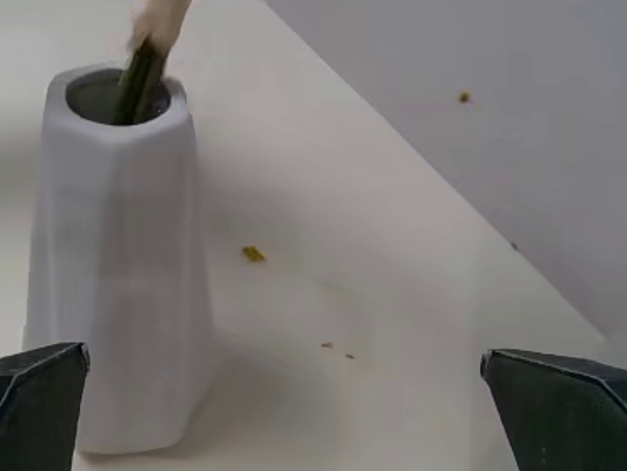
Give the depth of the spot at <144, 52> relative to the camera. Use cm. Digits only.
=> 18.5
Camera distance of the spot at <130, 241>? Use cm. Digits only.
=> 19.4
Between the spot at <127, 339> and the spot at <429, 159>, how far is it? Use cm. Digits only.
=> 30.3
